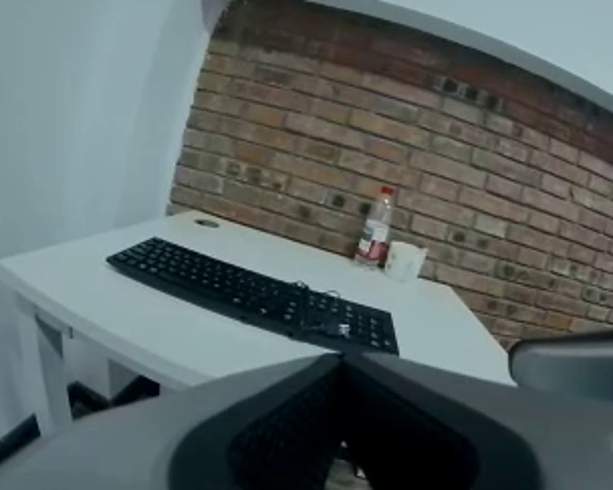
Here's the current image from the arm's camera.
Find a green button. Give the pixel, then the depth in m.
I don't see the green button anywhere in the frame.

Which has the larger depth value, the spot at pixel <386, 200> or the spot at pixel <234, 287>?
the spot at pixel <386, 200>

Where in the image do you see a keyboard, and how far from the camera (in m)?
<253, 293>, 0.446 metres

